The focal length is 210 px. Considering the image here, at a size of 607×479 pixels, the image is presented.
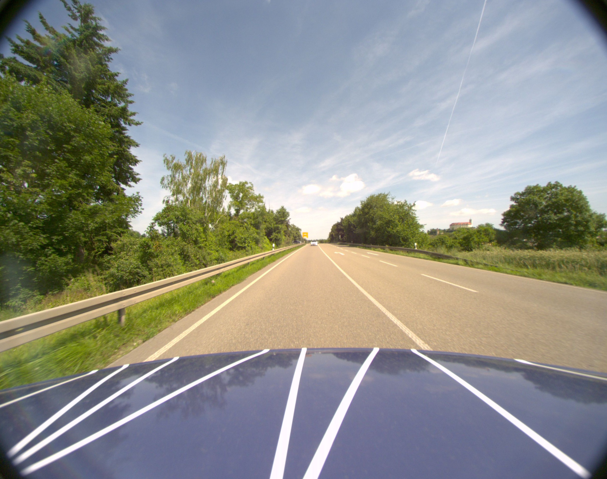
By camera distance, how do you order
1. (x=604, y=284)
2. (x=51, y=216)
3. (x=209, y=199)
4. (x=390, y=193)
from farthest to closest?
(x=390, y=193) → (x=209, y=199) → (x=51, y=216) → (x=604, y=284)

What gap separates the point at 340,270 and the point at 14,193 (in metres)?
14.7

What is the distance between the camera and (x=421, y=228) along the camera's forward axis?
110 feet

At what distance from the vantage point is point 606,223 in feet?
86.5

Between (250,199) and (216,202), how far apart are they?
12099mm

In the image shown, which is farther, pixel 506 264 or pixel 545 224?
pixel 545 224

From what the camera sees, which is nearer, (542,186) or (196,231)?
(196,231)

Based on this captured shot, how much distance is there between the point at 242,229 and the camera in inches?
992

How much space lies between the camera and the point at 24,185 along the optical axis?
1031 cm

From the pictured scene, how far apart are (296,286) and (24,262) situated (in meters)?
11.8

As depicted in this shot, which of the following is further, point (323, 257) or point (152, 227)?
point (323, 257)

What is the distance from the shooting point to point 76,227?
10.3 metres

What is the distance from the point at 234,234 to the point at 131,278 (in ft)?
57.9

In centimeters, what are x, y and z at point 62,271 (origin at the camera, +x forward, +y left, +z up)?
(972, 1102, -134)

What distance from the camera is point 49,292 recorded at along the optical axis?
9.87m

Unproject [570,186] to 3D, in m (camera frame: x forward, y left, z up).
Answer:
(28.75, -35.85, 7.51)

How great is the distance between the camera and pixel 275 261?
55.0 ft

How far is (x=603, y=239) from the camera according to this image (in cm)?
3125

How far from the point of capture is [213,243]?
15.3m

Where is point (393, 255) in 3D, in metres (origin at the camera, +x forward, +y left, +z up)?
(22.00, -9.13, -1.37)

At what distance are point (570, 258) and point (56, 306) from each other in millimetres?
22142

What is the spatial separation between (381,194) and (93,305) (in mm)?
47181

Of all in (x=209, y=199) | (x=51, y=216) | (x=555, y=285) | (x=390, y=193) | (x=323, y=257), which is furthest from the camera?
(x=390, y=193)
